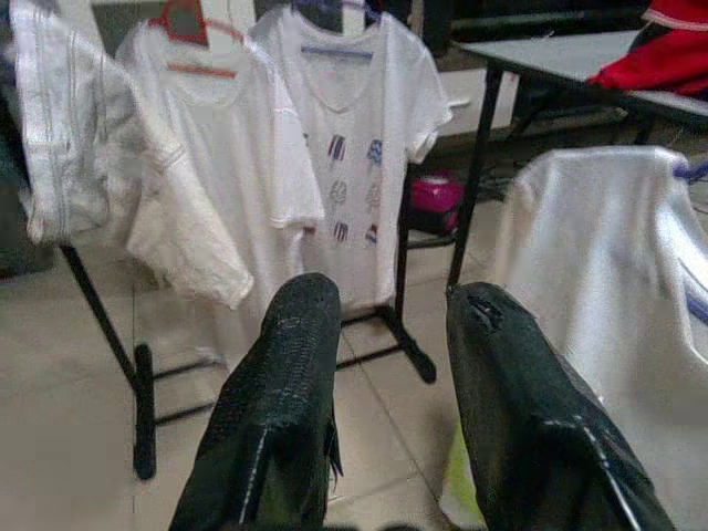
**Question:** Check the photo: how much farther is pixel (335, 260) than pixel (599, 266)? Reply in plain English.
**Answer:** The gap is 639 millimetres.

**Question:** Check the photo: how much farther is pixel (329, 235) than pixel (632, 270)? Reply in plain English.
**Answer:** The gap is 622 millimetres.

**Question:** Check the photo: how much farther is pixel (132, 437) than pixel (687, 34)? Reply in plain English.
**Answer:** The gap is 314 millimetres.

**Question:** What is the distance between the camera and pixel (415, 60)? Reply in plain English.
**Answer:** Somewhere near 727 millimetres.

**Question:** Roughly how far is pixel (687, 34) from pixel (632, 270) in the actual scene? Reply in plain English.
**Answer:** Looks like 524 millimetres.

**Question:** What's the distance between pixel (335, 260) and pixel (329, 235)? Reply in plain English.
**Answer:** Around 65 millimetres, point to point.

